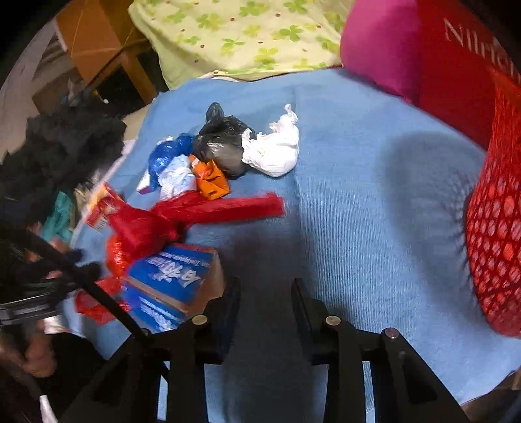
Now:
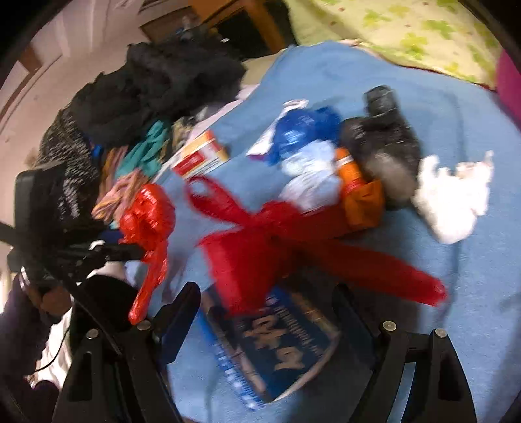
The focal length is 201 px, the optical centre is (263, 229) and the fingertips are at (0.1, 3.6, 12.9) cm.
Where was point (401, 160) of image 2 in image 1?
[228, 142]
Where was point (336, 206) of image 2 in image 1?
[194, 189]
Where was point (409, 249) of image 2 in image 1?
[253, 192]
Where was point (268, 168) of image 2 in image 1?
[153, 193]
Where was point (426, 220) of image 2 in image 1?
[260, 171]
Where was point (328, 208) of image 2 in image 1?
[189, 191]
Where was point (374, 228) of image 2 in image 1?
[227, 194]
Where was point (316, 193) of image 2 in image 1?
[179, 187]
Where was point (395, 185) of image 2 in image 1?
[225, 157]
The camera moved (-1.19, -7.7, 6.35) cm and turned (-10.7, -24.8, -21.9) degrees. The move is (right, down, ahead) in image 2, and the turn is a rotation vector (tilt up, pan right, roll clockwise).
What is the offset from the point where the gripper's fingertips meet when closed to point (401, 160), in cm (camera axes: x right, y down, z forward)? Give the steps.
Match in image 1: (228, 142)
Lens distortion: significant, but it mostly cancels in the depth
Without the rotation = (228, 142) rotated by (10.7, 24.8, 21.9) degrees = (366, 96)
Shift in y = 96 - 160 = -64 px
Pixels from centre = 96 - 229 = -133 px
Depth = (focal length * move down - pixels from centre * move ahead) / shift = (201 * (-7.7) - (-133) * 6.35) / (-64) = (-1547.7 - (-844.55)) / (-64) = -703.15 / (-64) = 11.0 cm
Right of the camera: about 9.6 cm
Down from the camera: about -4.9 cm
From the fingertips = (right, down, depth) - fingertips = (9.6, -4.9, 11.0) - (0.1, 3.6, 12.9) = (9.5, -8.5, -1.9) cm
Between the fingers? no
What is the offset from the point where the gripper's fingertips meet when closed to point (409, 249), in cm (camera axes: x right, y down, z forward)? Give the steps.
Match in image 1: (253, 192)
Lens distortion: significant, but it mostly cancels in the depth
Without the rotation = (253, 192) rotated by (10.7, 24.8, 21.9) degrees = (370, 163)
Shift in y = 163 - 249 = -86 px
Pixels from centre = 163 - 229 = -66 px
Depth = (focal length * move down - pixels from centre * move ahead) / shift = (201 * (-7.7) - (-66) * 6.35) / (-86) = (-1547.7 - (-419.1)) / (-86) = -1128.6 / (-86) = 13.1 cm
Right of the camera: about 11.8 cm
Down from the camera: about 1.6 cm
From the fingertips = (right, down, depth) - fingertips = (11.8, 1.6, 13.1) - (0.1, 3.6, 12.9) = (11.7, -2.0, 0.2) cm
Between the fingers? no
